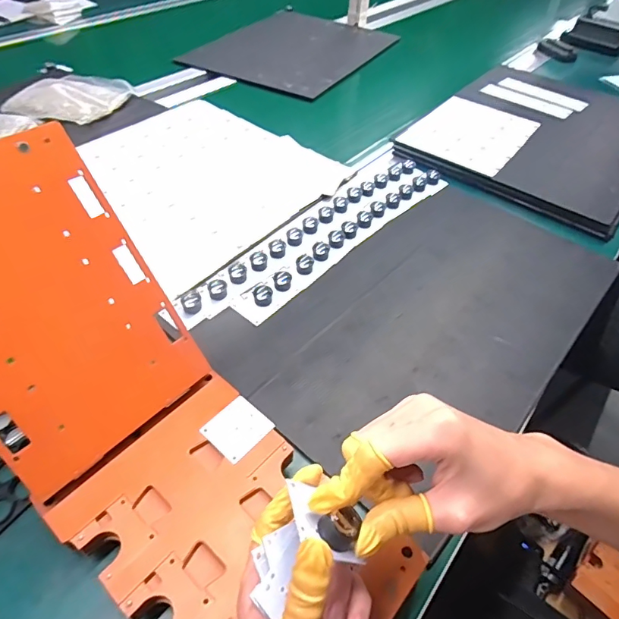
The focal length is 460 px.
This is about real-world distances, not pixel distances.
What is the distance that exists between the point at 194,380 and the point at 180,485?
88 mm

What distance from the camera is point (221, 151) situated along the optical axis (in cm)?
74.5

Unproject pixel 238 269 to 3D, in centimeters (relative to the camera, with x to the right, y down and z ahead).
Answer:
(-8.4, -4.7, 53.8)

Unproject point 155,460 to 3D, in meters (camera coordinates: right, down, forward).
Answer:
(-0.124, 0.122, 0.367)

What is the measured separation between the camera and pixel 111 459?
36.7 cm

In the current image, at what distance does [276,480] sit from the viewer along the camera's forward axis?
0.362 m

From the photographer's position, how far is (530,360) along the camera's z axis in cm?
48.7

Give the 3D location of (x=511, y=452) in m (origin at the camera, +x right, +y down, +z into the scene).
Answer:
(0.119, 0.084, 0.268)

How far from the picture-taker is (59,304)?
0.345 m

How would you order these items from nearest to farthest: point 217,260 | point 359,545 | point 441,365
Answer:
point 359,545
point 441,365
point 217,260

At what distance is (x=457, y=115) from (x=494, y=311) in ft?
1.526

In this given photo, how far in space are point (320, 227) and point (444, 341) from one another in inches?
9.14

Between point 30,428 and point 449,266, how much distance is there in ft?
1.567

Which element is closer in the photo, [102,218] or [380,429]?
[380,429]

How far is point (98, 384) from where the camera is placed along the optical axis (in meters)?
0.358

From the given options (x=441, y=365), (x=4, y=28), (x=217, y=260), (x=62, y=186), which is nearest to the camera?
(x=62, y=186)

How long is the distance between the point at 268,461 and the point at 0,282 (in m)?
0.239

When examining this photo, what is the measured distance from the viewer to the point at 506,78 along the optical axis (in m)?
0.946

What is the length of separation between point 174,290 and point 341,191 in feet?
0.976

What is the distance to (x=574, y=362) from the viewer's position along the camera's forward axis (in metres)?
0.830

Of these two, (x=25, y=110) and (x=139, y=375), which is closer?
(x=139, y=375)

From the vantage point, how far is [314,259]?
0.568 metres

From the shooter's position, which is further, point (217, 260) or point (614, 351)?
point (614, 351)
